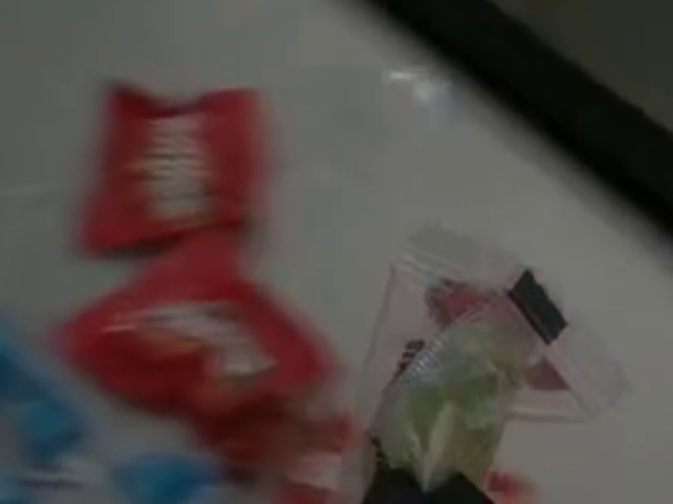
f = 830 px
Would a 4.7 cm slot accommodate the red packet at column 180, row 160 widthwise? No.
